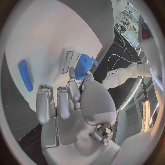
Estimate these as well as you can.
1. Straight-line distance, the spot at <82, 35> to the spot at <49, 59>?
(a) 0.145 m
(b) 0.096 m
(b) 0.096 m
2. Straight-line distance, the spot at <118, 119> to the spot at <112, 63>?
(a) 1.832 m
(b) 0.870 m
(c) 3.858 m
(a) 1.832 m
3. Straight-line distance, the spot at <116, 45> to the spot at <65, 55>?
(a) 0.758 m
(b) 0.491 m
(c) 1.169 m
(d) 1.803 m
(a) 0.758 m
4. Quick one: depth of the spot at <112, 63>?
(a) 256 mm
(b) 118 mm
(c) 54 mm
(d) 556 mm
(d) 556 mm
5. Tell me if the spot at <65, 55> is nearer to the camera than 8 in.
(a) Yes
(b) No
(a) Yes
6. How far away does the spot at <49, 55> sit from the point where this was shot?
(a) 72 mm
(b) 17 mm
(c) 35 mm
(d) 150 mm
(a) 72 mm
